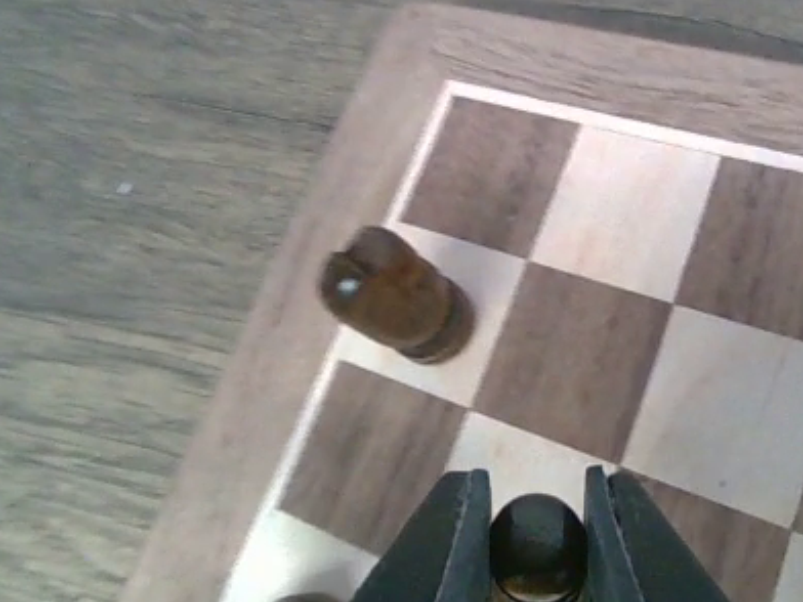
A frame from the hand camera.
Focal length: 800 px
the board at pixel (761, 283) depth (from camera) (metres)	0.14
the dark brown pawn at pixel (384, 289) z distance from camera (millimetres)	127
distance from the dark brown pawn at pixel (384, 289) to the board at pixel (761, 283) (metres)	0.07
